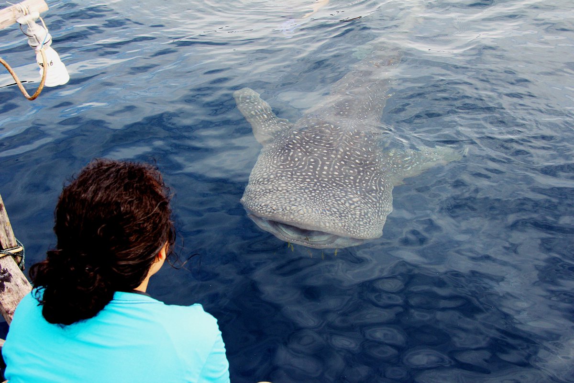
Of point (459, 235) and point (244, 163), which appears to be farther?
point (244, 163)

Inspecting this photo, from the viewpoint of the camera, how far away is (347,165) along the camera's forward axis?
4.54 m

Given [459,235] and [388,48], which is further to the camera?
[388,48]

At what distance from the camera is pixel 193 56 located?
8.60 meters

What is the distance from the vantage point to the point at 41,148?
557cm

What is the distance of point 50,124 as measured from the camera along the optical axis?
615 cm

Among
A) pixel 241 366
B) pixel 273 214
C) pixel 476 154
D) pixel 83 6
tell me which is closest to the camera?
pixel 241 366

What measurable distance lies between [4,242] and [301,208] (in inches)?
102

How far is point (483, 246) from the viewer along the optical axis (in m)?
4.20

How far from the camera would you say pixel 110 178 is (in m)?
1.64

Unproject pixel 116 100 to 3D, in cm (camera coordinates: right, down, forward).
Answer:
(-300, -159, 686)

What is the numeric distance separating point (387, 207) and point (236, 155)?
91.3 inches

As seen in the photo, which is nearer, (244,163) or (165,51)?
(244,163)

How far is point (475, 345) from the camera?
3285 millimetres

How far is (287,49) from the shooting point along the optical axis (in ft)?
29.5

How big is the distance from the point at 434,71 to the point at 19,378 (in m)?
7.73

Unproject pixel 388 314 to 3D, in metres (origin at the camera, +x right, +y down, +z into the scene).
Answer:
(0.93, 1.13, 3.59)

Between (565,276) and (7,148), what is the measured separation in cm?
710

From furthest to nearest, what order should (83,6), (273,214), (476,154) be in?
(83,6)
(476,154)
(273,214)

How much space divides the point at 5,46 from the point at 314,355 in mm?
9381

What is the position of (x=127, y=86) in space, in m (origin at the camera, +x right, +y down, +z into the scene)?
(-3.00, -1.98, 7.35)

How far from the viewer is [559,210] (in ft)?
14.9

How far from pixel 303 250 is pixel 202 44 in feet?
22.4
